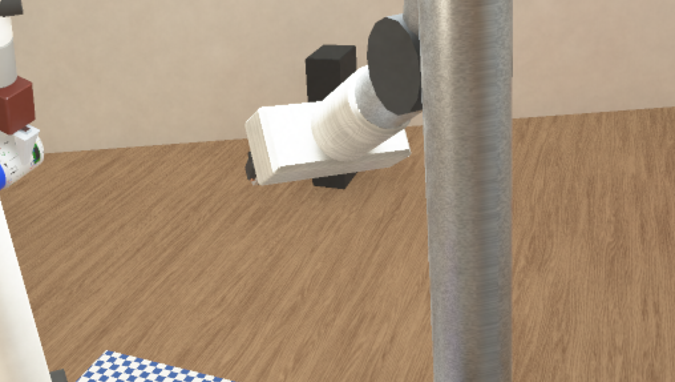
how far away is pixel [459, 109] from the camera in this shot 15.9 inches
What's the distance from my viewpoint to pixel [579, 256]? 99.4 inches
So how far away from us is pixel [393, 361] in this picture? 81.1 inches
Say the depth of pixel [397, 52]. 18.3 inches
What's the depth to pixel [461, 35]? 15.3 inches
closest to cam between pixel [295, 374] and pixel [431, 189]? pixel [431, 189]
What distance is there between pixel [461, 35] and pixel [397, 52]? 3.2 inches
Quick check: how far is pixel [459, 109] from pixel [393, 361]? 68.3 inches
